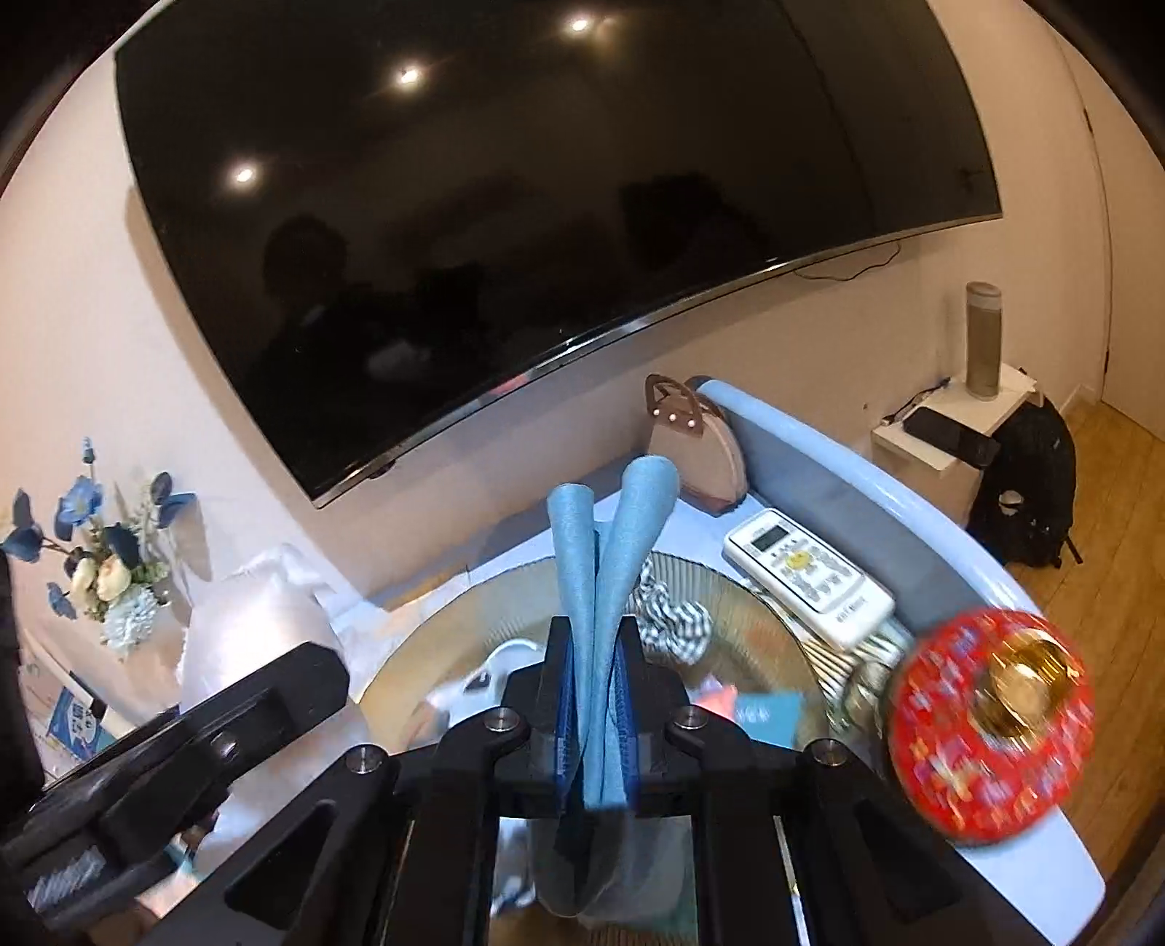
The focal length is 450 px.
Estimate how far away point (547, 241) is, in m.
0.264
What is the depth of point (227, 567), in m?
0.398
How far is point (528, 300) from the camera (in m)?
0.281
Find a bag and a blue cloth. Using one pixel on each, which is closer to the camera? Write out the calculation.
Bag: pixel (689, 431), depth ≈ 35.9 cm
Blue cloth: pixel (649, 494), depth ≈ 15.4 cm
Compare the depths: 15.4 < 35.9
Closer to the camera: blue cloth
